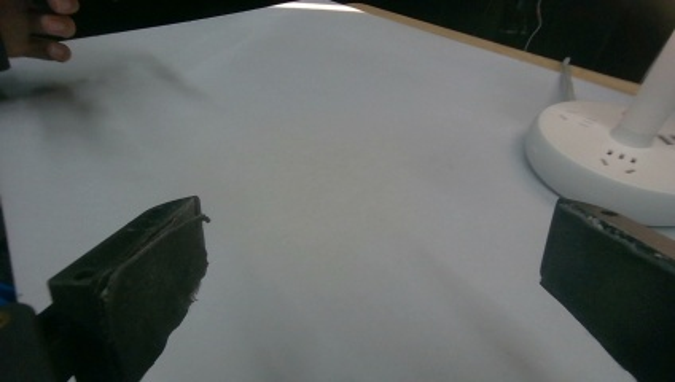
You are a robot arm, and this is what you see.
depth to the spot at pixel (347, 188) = 24 centimeters
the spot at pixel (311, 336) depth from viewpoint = 16 centimeters
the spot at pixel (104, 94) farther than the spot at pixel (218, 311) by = 17 centimeters
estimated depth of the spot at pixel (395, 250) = 20 centimeters
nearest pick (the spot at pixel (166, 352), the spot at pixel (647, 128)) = the spot at pixel (166, 352)
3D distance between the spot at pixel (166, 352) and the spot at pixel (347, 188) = 14 centimeters
